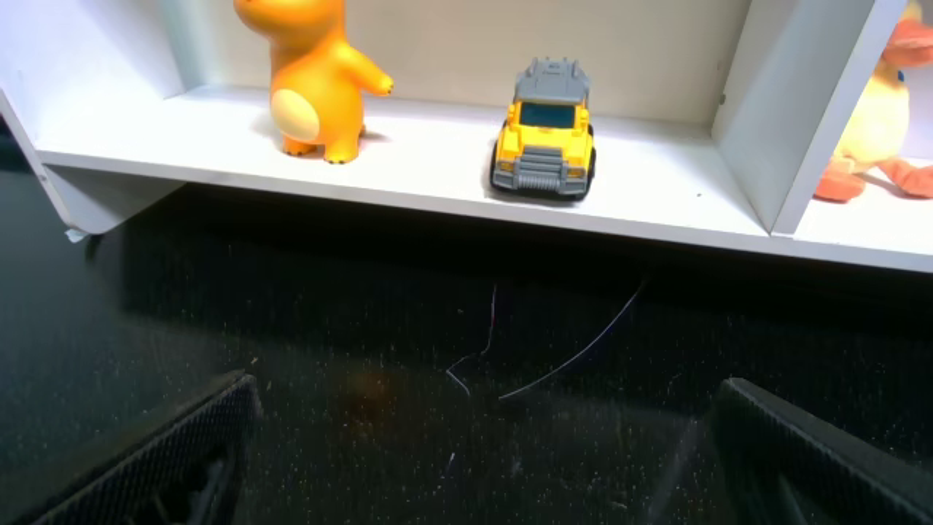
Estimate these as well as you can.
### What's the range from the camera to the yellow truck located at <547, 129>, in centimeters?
26.8 cm.

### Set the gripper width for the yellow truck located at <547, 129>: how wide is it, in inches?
2.0 in.

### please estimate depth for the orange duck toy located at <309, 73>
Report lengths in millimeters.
306 mm.

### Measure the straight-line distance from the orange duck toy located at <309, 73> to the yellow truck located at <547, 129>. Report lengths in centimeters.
15.9 cm.

